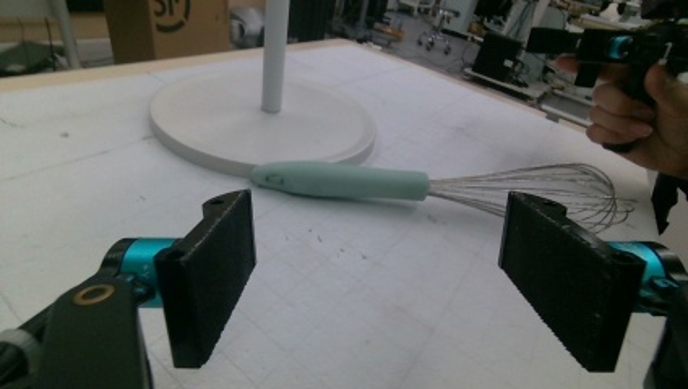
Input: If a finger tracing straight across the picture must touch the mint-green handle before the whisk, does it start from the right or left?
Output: Left.
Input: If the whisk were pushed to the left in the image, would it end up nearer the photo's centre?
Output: Yes.
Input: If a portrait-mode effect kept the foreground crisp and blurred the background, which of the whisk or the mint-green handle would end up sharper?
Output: The mint-green handle.
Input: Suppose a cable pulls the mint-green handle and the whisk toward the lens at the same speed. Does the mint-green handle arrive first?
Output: Yes.
